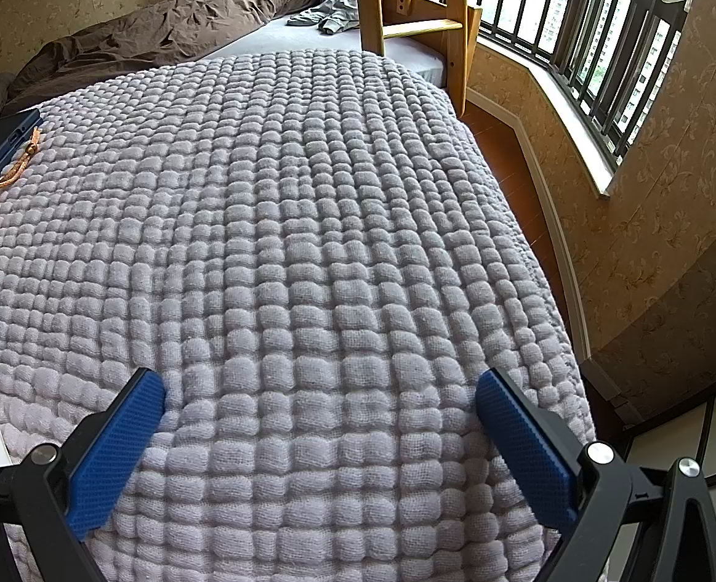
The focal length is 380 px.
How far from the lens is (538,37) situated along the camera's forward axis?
1.491m

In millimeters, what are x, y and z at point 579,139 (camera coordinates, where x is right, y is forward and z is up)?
(859, 1194, 558)

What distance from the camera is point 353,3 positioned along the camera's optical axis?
132.3 centimetres

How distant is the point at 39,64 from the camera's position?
1.030 metres

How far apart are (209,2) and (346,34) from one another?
75.6 cm

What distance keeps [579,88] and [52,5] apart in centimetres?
287.5

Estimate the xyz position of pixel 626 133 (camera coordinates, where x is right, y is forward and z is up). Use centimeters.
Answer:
(103.1, 108.1, 56.8)

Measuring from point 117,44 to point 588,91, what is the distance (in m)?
2.088

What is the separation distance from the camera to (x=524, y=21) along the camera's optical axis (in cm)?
150.2

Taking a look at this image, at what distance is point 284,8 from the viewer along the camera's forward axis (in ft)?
4.836

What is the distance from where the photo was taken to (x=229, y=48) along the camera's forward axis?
1247 mm

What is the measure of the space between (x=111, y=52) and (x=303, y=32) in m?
0.838

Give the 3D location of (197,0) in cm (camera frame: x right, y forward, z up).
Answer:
(-79.3, 140.9, 150.0)

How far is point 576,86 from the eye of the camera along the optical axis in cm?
138.6

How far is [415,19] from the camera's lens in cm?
121.1

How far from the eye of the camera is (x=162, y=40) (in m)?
1.236
